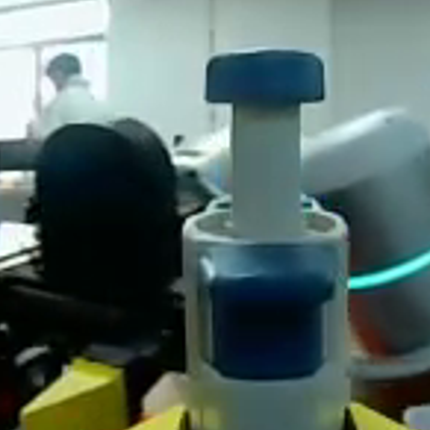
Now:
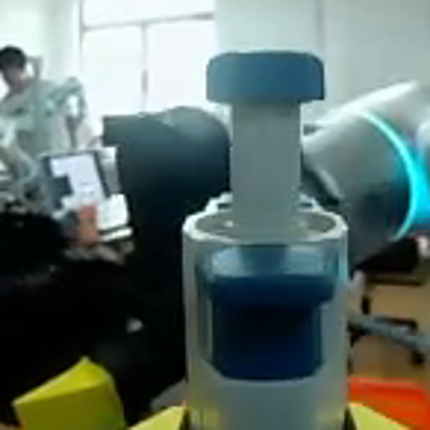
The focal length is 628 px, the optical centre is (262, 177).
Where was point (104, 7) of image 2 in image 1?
out of view
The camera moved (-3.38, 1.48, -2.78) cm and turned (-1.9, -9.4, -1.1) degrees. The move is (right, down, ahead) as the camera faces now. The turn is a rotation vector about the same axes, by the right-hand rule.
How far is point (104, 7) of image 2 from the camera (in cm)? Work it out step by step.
Match in image 1: out of view, so can't triangulate
Estimated depth ≈ 583.0 cm
